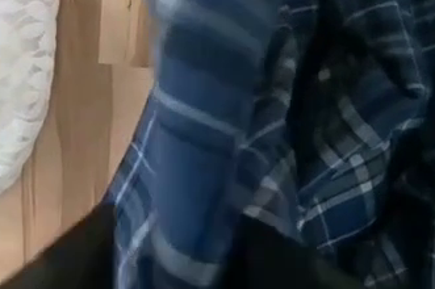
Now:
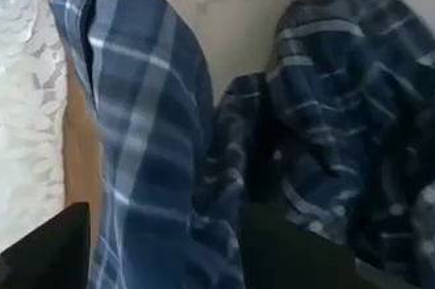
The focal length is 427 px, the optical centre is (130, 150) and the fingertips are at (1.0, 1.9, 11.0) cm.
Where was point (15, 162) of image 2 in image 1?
out of view
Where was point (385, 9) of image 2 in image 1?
out of view
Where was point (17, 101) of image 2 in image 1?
out of view
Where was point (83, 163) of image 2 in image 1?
[81, 43]
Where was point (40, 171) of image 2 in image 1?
[27, 36]
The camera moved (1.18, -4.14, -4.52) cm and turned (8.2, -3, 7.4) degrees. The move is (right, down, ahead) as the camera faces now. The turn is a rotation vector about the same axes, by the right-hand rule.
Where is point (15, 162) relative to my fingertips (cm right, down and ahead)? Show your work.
In image 1: out of view, so can't triangulate
Estimated depth: about 31.8 cm
Right of the camera = (x - centre x) * depth / focal length = (15 - 130) * 31.8 / 427 = -8.6 cm
Down from the camera = (y - centre y) * depth / focal length = (162 - 150) * 31.8 / 427 = 0.9 cm
Offset = (right, down, depth) - fingertips = (-8.6, 0.9, 31.8) - (1.0, 1.9, 11.0) = (-9.6, -1.0, 20.8) cm
Between the fingers? no
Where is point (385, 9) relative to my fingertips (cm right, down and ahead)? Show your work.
In image 1: out of view, so can't triangulate
Estimated depth: about 26.8 cm
Right of the camera: about 16.2 cm
Down from the camera: about -9.0 cm
Offset = (right, down, depth) - fingertips = (16.2, -9.0, 26.8) - (1.0, 1.9, 11.0) = (15.2, -10.9, 15.8) cm
Between the fingers? no
